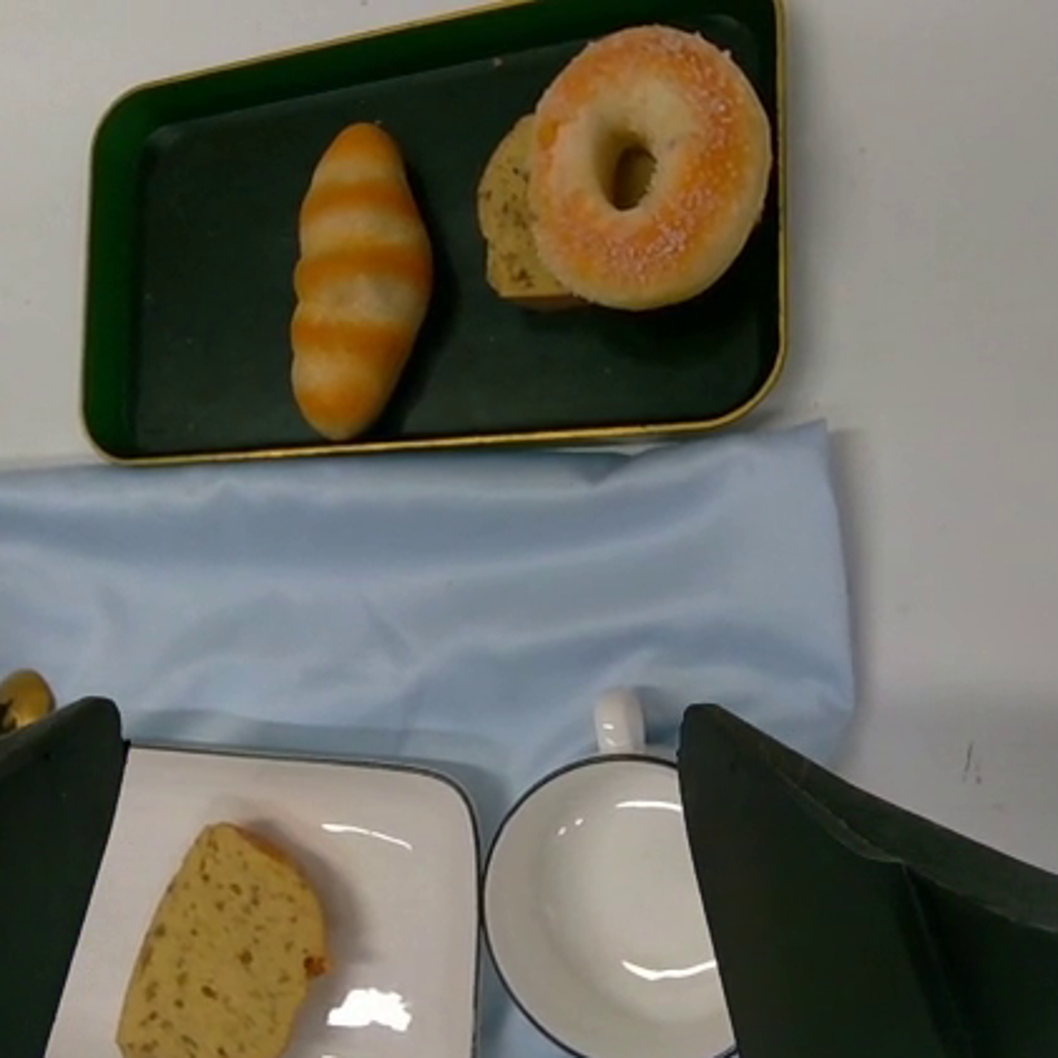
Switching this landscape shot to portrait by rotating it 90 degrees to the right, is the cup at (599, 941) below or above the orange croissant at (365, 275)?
below
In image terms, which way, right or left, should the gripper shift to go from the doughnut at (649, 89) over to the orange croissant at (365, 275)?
left
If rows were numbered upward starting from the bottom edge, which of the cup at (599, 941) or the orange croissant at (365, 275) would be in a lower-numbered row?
the cup
